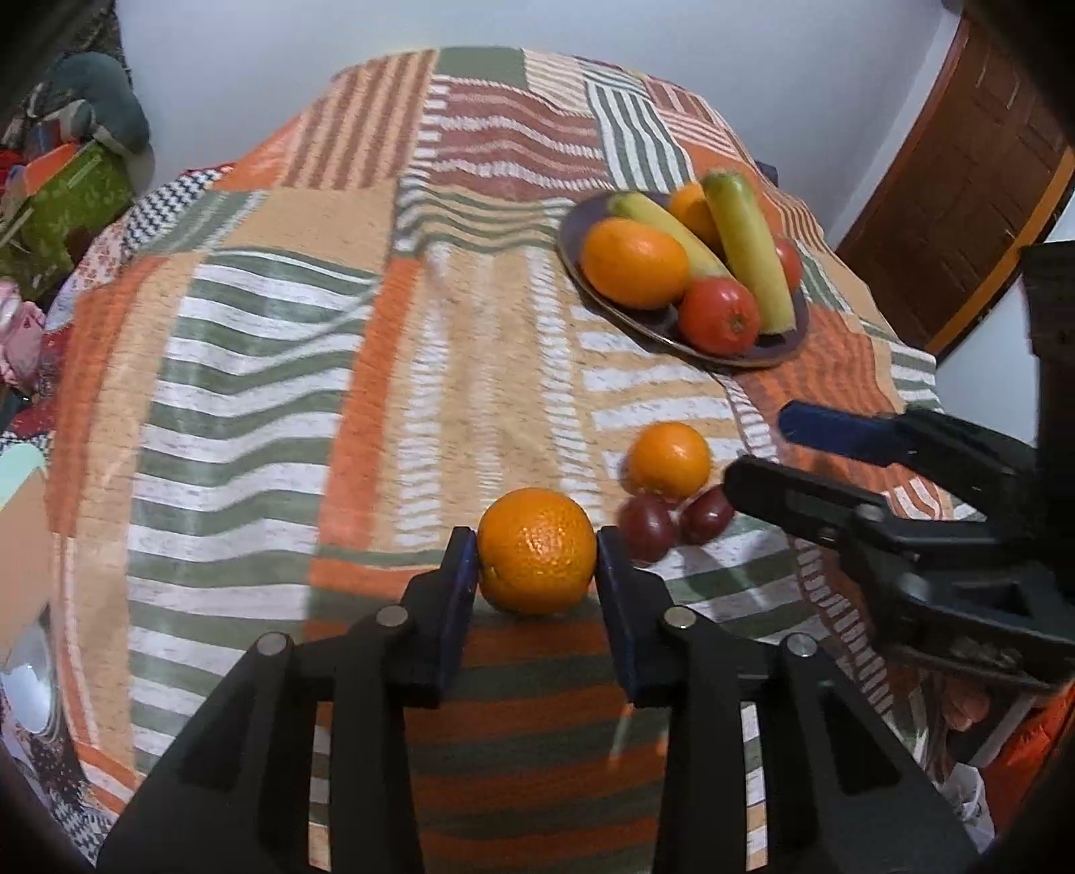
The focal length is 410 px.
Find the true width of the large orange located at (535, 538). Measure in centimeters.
3.3
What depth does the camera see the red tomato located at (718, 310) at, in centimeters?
19.2
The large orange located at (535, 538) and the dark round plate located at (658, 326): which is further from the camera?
dark round plate
